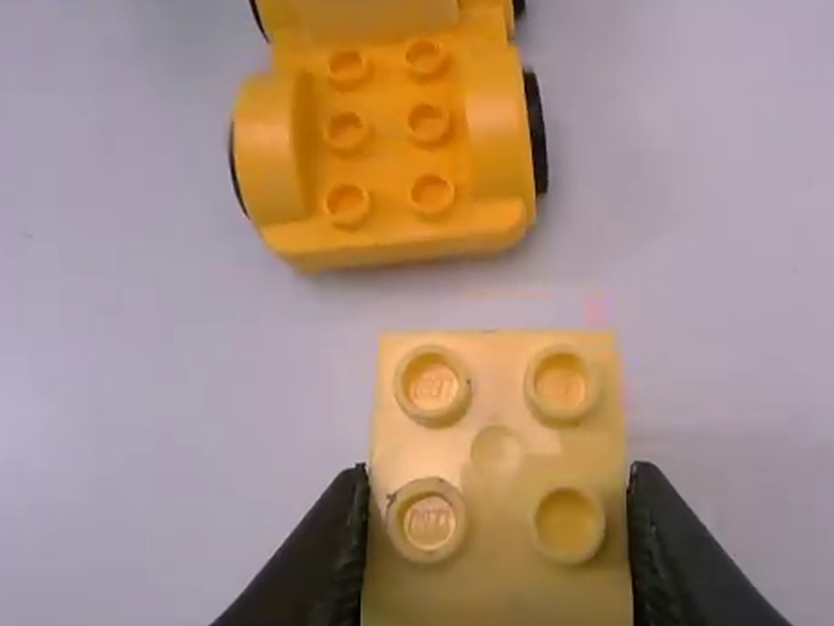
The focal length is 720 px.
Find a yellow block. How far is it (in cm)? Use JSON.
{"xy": [379, 151], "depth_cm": 13.9}
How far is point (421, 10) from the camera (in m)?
0.14
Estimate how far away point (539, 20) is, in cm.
17.6
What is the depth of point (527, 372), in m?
0.09
